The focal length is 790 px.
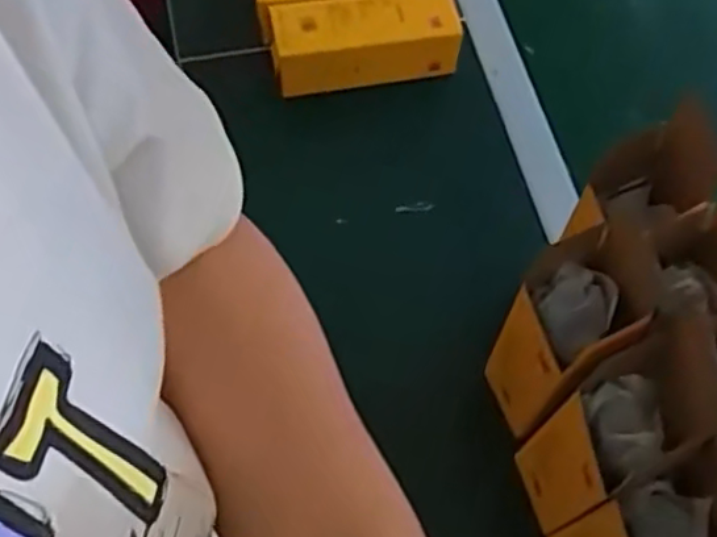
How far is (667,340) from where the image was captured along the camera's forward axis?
46.8 cm

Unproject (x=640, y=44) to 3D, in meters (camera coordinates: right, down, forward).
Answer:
(0.413, -0.330, 1.140)

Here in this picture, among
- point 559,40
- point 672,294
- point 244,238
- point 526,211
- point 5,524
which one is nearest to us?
point 5,524

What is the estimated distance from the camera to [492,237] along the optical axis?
803mm

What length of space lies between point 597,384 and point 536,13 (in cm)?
83.8

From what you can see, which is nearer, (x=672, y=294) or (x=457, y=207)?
(x=672, y=294)

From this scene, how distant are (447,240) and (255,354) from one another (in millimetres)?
522

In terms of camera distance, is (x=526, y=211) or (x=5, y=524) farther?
(x=526, y=211)

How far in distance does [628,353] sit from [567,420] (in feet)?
0.25

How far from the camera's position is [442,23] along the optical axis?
2.450ft

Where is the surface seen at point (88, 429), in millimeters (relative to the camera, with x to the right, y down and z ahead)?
(-63, 37, 189)

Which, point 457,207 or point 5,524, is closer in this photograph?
point 5,524

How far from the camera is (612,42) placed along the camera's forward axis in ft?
3.78

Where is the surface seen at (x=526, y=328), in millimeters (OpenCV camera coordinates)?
(121, 43, 568)

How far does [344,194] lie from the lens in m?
0.84

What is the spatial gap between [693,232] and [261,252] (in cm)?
30.3

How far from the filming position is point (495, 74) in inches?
32.44

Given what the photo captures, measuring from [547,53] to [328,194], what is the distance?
56.9 cm

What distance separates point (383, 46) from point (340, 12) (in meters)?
0.06

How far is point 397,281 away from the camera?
0.91 metres

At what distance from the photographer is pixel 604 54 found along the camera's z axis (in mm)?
1178

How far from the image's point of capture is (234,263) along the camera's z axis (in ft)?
1.19

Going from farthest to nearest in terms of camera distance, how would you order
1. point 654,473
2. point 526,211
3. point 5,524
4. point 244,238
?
point 526,211
point 654,473
point 244,238
point 5,524
